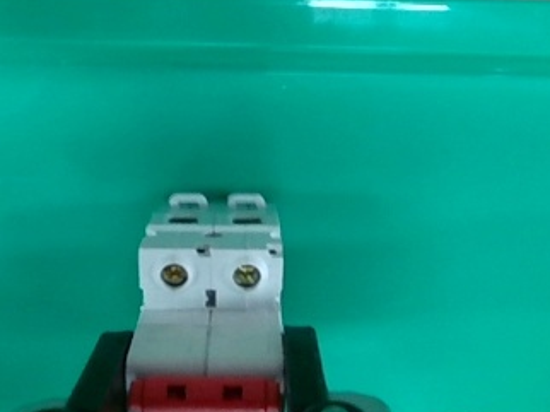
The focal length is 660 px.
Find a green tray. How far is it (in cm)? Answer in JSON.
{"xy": [528, 194], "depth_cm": 20.8}
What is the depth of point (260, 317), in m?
0.16
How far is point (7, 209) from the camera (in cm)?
20.1
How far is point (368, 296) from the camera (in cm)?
21.4
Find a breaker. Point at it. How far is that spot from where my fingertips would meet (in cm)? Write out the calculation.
Where the fingertips would meet: pixel (206, 365), depth ≈ 16.4 cm
Breaker: pixel (205, 356), depth ≈ 14.7 cm
Ahead = object depth - fingertip depth = 14.7 - 16.4 = -1.7 cm
Right of the fingertips ≈ 0.1 cm
Down from the fingertips ≈ -0.8 cm
Straight-line distance = √(ahead² + right² + down²) = √((-1.7)² + 0.1² + (-0.8)²) = 1.9 cm
